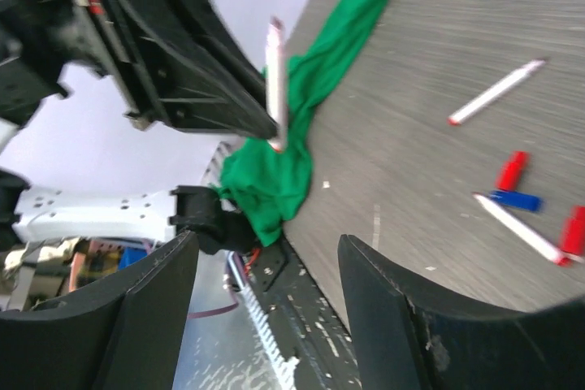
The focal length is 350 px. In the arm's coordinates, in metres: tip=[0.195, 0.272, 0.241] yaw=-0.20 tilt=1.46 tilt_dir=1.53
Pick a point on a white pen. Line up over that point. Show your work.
White pen: at (522, 73)
Where the gripper would land: (502, 307)
Error right in the picture ≈ 0.076 m
Error up in the picture ≈ 0.183 m
Picture right, in the arm's axes = (cos(yaw), sin(yaw)) = (cos(-0.20), sin(-0.20)) = (0.980, -0.199)
Picture up, in the arm's axes = (-sin(yaw), cos(yaw)) = (0.199, 0.980)
Move = error right · picture right + error up · picture up = 0.076 · (0.980, -0.199) + 0.183 · (0.199, 0.980) = (0.111, 0.164) m
Target = tip + move = (0.195, 0.272) + (0.111, 0.164) = (0.306, 0.436) m
Length of the move = √(0.111² + 0.164²) = 0.198 m
Lined up already (within 0.02 m)? 0.198 ≥ 0.02, so no
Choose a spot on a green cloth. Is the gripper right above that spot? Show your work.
Green cloth: at (266, 176)
Where the gripper would land: (502, 307)
Error right in the picture ≈ -0.246 m
Error up in the picture ≈ 0.228 m
Picture right, in the arm's axes = (cos(yaw), sin(yaw)) = (cos(-0.20), sin(-0.20)) = (0.980, -0.199)
Picture up, in the arm's axes = (-sin(yaw), cos(yaw)) = (0.199, 0.980)
Move = error right · picture right + error up · picture up = -0.246 · (0.980, -0.199) + 0.228 · (0.199, 0.980) = (-0.196, 0.272) m
Target = tip + move = (0.195, 0.272) + (-0.196, 0.272) = (-0.001, 0.544) m
Length of the move = √((-0.196)² + 0.272²) = 0.335 m
Lined up (within 0.02 m)? 0.335 ≥ 0.02, so no
